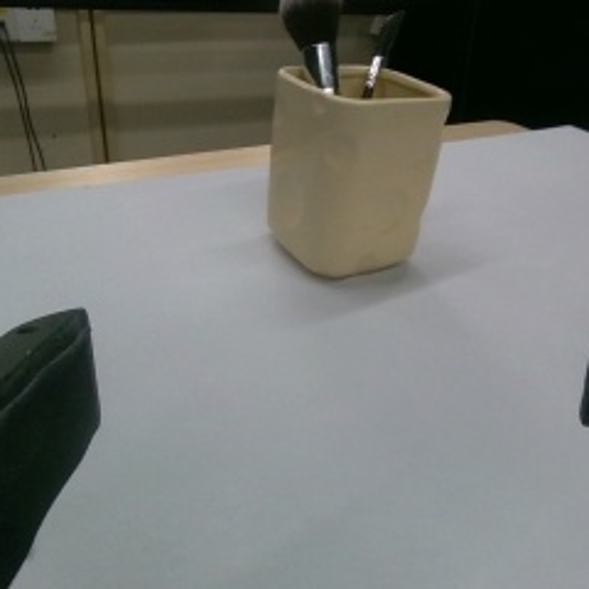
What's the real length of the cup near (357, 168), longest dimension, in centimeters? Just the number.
13.5
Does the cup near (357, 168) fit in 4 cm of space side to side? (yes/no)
No.
